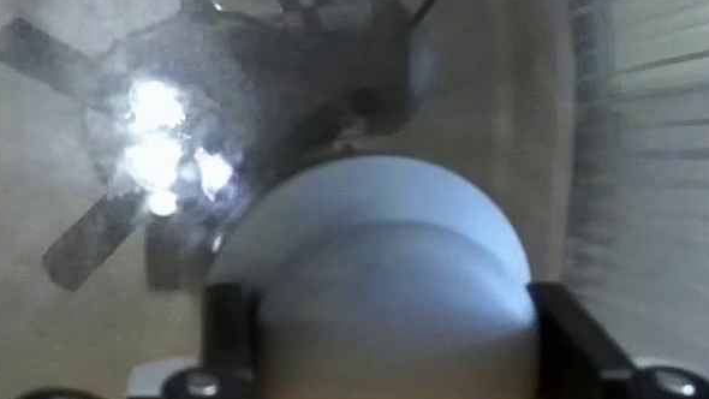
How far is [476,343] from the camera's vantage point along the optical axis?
0.491 ft

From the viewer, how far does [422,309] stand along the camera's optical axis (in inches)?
5.85

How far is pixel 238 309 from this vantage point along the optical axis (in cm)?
15.0

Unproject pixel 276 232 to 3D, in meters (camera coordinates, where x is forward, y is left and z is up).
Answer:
(0.160, 0.014, -0.006)

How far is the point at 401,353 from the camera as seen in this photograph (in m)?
0.148

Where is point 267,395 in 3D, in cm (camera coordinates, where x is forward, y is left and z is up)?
(15.1, 1.5, -3.4)

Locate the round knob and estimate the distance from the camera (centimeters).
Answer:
(404, 363), 14.8 centimeters

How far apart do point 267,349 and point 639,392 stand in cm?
5.9

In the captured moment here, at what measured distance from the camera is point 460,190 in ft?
0.540

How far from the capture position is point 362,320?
0.148 m

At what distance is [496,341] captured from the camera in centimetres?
15.0

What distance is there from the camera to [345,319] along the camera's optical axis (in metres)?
0.148
